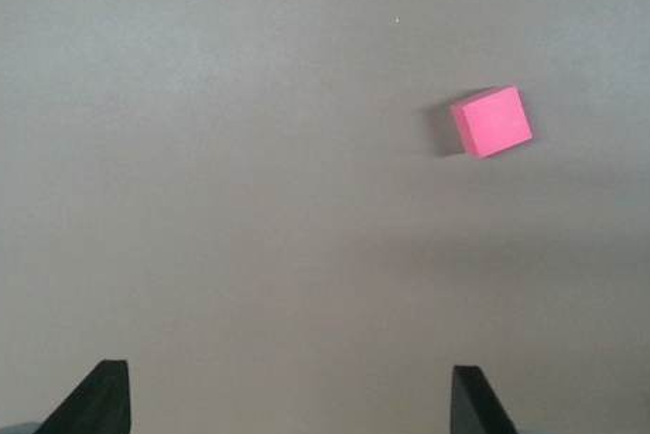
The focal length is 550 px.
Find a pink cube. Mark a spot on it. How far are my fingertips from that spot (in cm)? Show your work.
Where the fingertips would meet: at (290, 396), depth ≈ 16.4 cm
Pink cube: at (492, 120), depth ≈ 57.5 cm
Forward = object depth - fingertip depth = 57.5 - 16.4 = 41.1 cm
Right of the fingertips ≈ 18.6 cm
Down from the fingertips ≈ -13.5 cm
Total distance = sqrt(forward^2 + right^2 + down^2) = sqrt(41.1^2 + 18.6^2 + (-13.5)^2) = 47.1 cm
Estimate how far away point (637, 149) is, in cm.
63.7
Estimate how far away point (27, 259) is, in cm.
66.8
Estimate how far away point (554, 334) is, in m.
0.68
